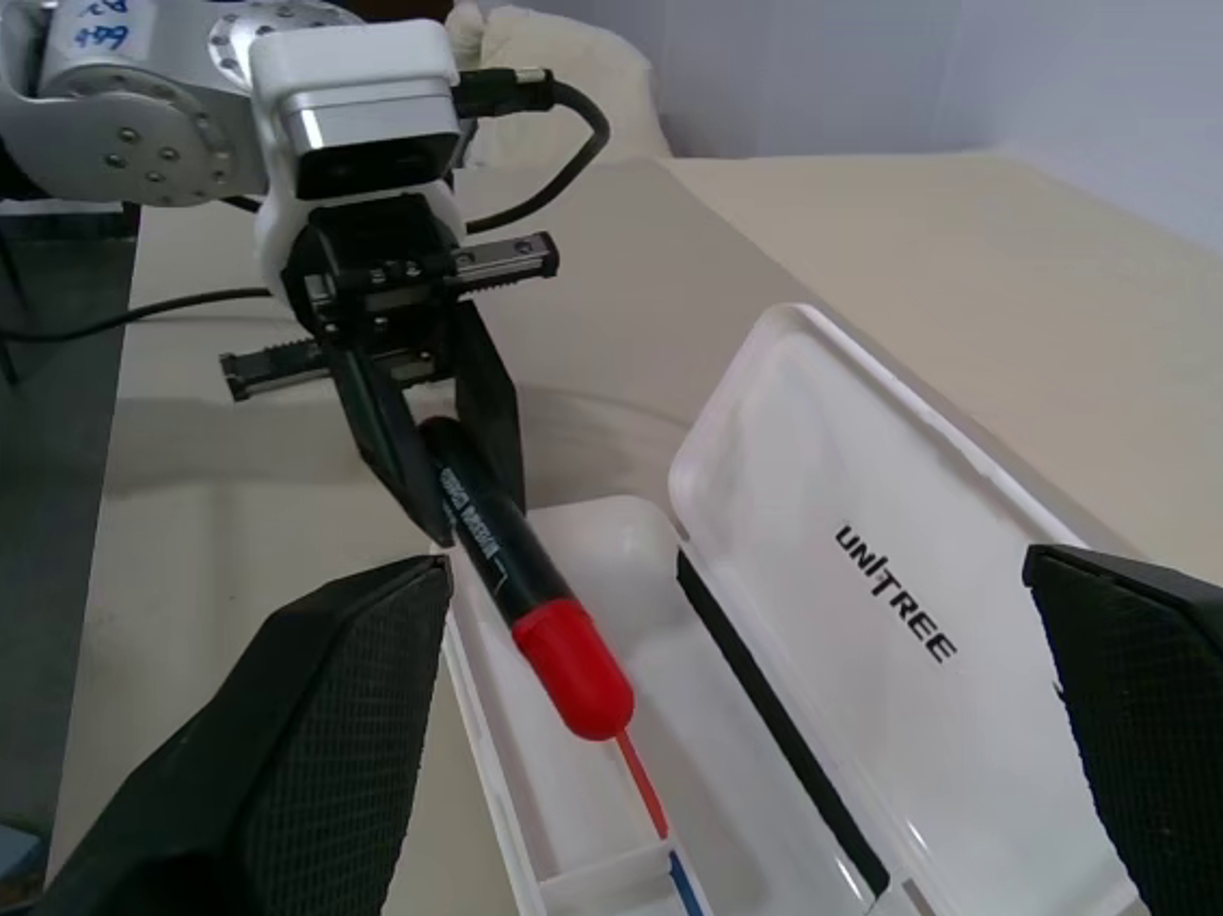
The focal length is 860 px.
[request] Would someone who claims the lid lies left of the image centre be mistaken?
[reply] yes
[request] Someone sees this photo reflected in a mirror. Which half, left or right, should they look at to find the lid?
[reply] left
